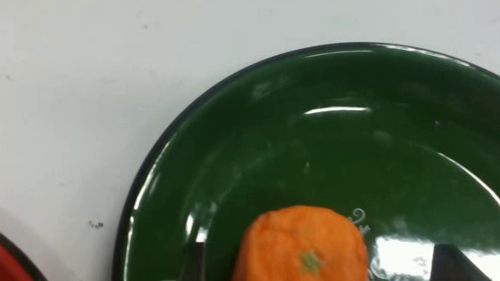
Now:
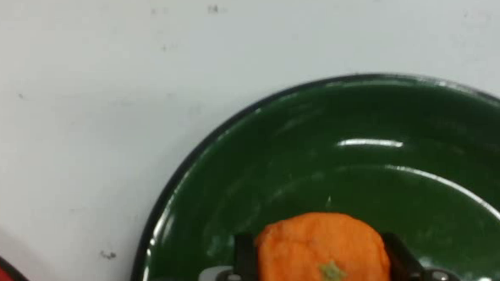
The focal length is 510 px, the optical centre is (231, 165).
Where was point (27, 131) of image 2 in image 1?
[15, 111]
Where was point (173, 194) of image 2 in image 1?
[155, 163]
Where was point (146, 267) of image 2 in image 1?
[129, 232]
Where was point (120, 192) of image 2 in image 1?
[106, 165]
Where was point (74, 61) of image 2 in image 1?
[58, 42]
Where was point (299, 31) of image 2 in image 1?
[276, 5]
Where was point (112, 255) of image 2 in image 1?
[100, 224]
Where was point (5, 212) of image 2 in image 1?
out of view
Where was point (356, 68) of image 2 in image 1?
[332, 39]
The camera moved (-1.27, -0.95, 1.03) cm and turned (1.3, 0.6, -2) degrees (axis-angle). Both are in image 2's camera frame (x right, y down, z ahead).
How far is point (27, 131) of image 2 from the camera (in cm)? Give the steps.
Match in image 1: (15, 111)
Lens distortion: small
Without the rotation = (15, 111) rotated by (-1.3, -0.6, 2) degrees = (11, 115)
Disparity in x = 11 - 27 = -16 px
Pixels from centre = 11 - 231 = -220 px
Depth = (focal length * move right - pixels from centre * move ahead) / disparity = (510 * (-1.27) - (-220) * 1.03) / (-16) = (-647.7 - (-226.6)) / (-16) = -421.1 / (-16) = 26.3 cm
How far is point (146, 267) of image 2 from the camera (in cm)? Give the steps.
Match in image 1: (129, 232)
Lens distortion: small
Without the rotation = (129, 232) rotated by (-1.3, -0.6, 2) degrees = (121, 240)
Disparity in y = 240 - 267 = -27 px
Pixels from centre = 240 - 165 = 75 px
Depth = (focal length * move down - pixels from centre * move ahead) / disparity = (510 * (-0.95) - 75 * 1.03) / (-27) = (-484.5 - 77.25) / (-27) = -561.75 / (-27) = 20.8 cm
